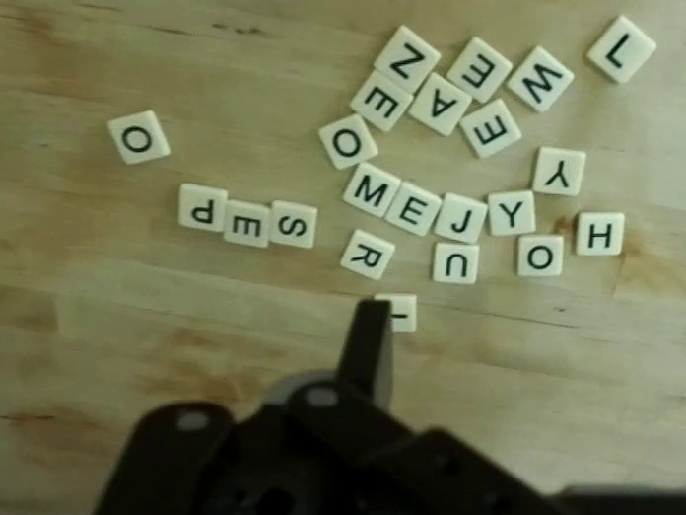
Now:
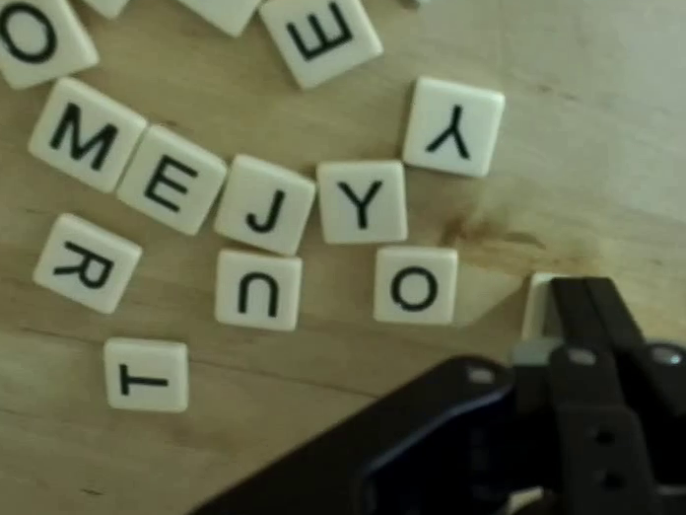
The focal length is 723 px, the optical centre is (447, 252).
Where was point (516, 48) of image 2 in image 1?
[591, 129]
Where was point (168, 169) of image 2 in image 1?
[412, 203]
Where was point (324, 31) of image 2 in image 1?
[492, 129]
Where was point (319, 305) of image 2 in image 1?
[488, 269]
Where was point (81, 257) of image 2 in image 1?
[365, 251]
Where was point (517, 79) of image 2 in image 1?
[592, 144]
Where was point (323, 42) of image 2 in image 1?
[492, 135]
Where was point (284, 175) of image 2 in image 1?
[471, 202]
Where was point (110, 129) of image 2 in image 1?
[384, 186]
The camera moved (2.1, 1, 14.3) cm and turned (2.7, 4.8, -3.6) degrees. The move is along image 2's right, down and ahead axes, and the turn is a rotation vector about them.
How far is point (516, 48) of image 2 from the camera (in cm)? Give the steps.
Match in image 1: (591, 129)
Lens distortion: small
Corrected for the turn = (591, 129) rotated by (-2.7, -4.8, 3.6) degrees = (534, 172)
Disparity in y = 172 - 48 = 124 px
Pixels from centre = 172 - 252 = -80 px
Depth = (focal length * move down - pixels from centre * move ahead) / disparity = (723 * 1 - (-80) * 14.3) / 124 = (723 - (-1144)) / 124 = 1867 / 124 = 15.1 cm
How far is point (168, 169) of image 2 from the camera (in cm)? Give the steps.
Match in image 1: (412, 203)
Lens distortion: small
Corrected for the turn = (412, 203) rotated by (-2.7, -4.8, 3.6) degrees = (353, 233)
Disparity in x = 353 - 168 = 185 px
Pixels from centre = 353 - 447 = -94 px
Depth = (focal length * move right - pixels from centre * move ahead) / disparity = (723 * 2.1 - (-94) * 14.3) / 185 = (1518.3 - (-1344.2)) / 185 = 2862.5 / 185 = 15.5 cm
